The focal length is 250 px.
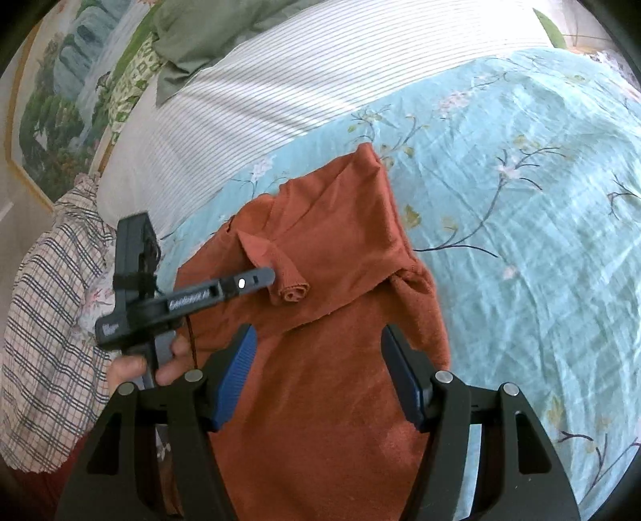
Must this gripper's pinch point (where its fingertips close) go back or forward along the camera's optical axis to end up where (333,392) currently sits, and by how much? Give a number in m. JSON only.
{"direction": "forward", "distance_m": 0.038}

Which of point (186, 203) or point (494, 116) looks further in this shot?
point (186, 203)

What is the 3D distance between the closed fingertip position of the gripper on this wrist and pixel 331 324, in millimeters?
83

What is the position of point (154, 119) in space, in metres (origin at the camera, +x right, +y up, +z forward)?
(-0.384, 0.344, 0.412)

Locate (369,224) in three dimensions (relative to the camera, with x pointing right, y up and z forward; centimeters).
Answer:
(5.0, 4.2, 23.8)

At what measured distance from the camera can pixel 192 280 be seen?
1.453ft

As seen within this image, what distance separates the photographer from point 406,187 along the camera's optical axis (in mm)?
248

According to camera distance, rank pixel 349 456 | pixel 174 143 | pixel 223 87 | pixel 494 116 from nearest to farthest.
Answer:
pixel 349 456
pixel 494 116
pixel 223 87
pixel 174 143

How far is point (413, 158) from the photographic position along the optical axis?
0.842 feet

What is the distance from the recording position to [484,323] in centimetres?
13.2

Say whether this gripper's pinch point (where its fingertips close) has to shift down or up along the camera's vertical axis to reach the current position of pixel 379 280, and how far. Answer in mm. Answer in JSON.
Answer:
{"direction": "up", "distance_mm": 26}

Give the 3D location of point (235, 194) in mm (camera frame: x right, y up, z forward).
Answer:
(-182, 159, 513)

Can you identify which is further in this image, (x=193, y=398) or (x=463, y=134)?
(x=463, y=134)

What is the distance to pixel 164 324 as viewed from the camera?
0.165 meters

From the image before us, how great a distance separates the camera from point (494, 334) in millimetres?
123

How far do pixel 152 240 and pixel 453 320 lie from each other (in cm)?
27.4

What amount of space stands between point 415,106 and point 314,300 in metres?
0.326

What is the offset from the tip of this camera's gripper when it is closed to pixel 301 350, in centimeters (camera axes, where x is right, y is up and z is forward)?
(-1.7, -3.9, 8.8)

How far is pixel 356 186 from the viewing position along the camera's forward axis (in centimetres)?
28.5

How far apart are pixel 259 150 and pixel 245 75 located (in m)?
0.179

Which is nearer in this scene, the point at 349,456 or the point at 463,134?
the point at 349,456

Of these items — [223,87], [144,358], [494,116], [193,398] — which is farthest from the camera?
[223,87]

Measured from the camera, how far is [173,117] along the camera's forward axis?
0.413m

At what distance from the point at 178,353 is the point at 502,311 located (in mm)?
251

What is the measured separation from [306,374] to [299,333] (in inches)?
1.81

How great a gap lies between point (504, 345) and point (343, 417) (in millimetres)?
117

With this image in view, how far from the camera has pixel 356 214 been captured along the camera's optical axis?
26.1 centimetres
